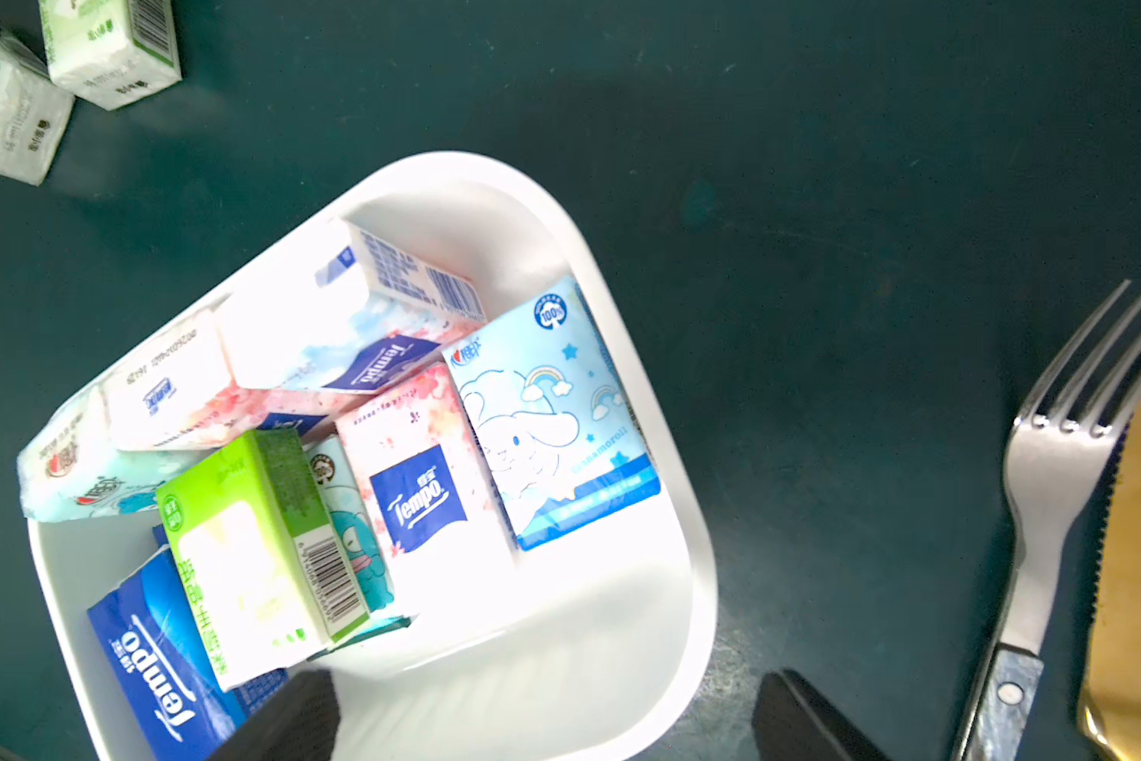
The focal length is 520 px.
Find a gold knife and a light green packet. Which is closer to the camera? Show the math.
Gold knife: at (1132, 707), depth ≈ 15.5 cm
Light green packet: at (102, 5), depth ≈ 22.8 cm
Depths: 15.5 < 22.8
Closer to the camera: gold knife
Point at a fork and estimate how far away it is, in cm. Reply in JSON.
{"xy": [1061, 439], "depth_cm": 15.7}
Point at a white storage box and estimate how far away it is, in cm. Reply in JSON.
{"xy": [490, 700], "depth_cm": 19.2}
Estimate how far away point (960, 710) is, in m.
0.171
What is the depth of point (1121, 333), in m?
0.153
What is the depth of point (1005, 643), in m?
0.161
